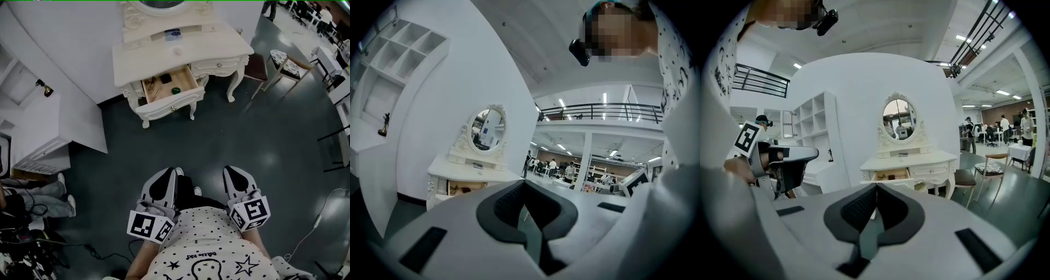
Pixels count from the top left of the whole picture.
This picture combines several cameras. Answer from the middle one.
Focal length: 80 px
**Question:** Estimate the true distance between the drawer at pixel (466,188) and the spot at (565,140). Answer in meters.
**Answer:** ~4.79 m

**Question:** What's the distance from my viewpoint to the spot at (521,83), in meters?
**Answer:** 1.30 m from the camera.

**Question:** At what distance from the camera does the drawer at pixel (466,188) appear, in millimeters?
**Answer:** It's roughly 538 mm from the lens.

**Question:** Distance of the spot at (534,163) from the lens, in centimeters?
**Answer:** 588 cm from the camera.

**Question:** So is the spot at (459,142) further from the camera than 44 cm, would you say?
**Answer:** Yep

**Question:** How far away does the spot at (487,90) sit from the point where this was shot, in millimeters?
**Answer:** Looks like 935 mm.

